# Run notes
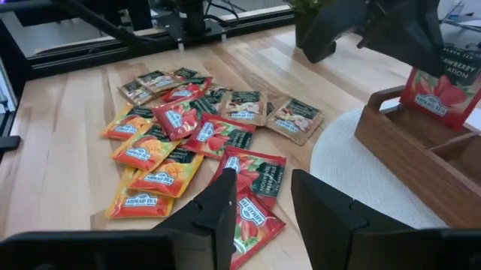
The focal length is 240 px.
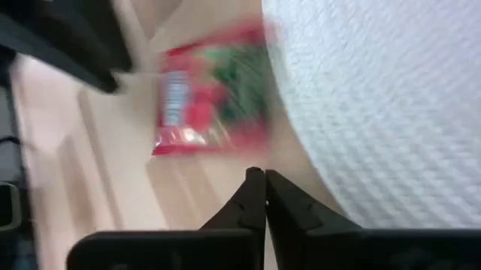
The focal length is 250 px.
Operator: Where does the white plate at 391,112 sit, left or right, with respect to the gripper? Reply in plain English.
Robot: With respect to the fingers, the white plate at 391,112 is located on the right.
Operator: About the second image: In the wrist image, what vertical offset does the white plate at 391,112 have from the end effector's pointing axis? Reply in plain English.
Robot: Aligning the fingers with the white plate at 391,112, as seen in the wrist camera, takes a vertical move of 3.3 cm up.
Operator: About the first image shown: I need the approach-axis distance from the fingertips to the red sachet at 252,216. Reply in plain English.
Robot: Ignoring sideways offset, the red sachet at 252,216 is ahead of the fingertips along the gripper's pointing direction by 9.3 cm.
